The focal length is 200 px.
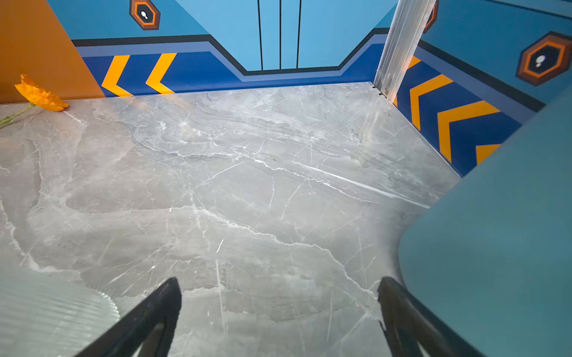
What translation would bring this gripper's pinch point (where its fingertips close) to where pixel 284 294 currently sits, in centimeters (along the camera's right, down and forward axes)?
(0.5, 4.2, 6.7)

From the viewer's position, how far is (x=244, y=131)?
30.4cm

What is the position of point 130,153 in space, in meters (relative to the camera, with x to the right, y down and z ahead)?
(-0.200, -0.024, 0.270)

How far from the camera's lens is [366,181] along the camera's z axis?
0.239 meters

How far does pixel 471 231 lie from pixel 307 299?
0.381 ft

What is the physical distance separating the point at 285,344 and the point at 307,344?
0.62 inches

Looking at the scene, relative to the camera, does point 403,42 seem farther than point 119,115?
Yes

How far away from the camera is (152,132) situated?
0.986ft

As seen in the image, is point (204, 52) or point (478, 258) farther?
point (204, 52)

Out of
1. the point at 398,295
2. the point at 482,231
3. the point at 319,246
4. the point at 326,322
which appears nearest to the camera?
the point at 398,295

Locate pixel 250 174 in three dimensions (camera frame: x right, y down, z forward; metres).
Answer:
(-0.034, 0.002, 0.246)

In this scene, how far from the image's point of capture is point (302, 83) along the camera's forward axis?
1.451ft

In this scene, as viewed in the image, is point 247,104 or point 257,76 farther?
point 257,76

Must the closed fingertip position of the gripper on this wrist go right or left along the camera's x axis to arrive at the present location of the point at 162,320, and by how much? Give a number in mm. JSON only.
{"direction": "left", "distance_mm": 46}

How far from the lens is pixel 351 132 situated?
0.987 ft

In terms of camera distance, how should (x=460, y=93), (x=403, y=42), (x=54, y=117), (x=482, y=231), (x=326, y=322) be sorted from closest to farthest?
(x=482, y=231), (x=326, y=322), (x=460, y=93), (x=54, y=117), (x=403, y=42)

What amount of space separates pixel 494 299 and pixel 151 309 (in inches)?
6.50

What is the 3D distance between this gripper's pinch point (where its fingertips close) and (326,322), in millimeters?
86

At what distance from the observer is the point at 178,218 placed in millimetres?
207

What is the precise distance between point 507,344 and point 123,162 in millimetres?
374

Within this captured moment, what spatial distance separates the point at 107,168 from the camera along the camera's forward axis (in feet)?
0.826

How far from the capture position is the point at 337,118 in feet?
1.065

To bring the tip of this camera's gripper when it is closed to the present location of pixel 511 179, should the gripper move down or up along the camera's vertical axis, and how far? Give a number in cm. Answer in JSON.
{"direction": "up", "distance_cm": 4.7}

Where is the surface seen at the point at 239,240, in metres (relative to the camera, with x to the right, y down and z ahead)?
(-0.037, 0.061, 0.191)

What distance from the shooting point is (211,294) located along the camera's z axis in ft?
0.529

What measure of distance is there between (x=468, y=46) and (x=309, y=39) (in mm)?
245

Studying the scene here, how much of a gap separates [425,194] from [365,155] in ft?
0.257
